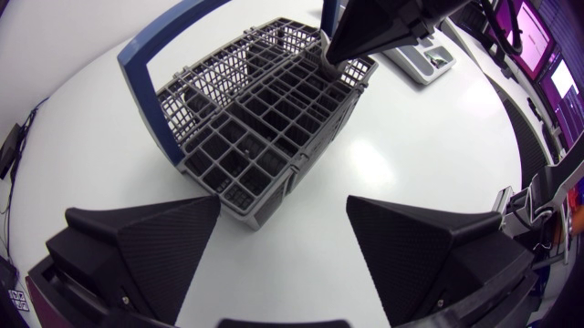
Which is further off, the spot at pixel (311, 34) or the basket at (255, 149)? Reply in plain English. Checking the spot at pixel (311, 34) against the basket at (255, 149), the farther from the camera turns out to be the spot at pixel (311, 34).
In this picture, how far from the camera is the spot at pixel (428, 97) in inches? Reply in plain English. From where the picture was taken, the spot at pixel (428, 97) is about 14.2 inches away.
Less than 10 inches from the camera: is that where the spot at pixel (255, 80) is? yes
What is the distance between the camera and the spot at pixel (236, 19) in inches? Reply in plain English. The image puts the spot at pixel (236, 19) at a depth of 17.9 inches.
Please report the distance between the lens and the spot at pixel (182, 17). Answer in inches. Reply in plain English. The distance between the lens and the spot at pixel (182, 17) is 2.9 inches.
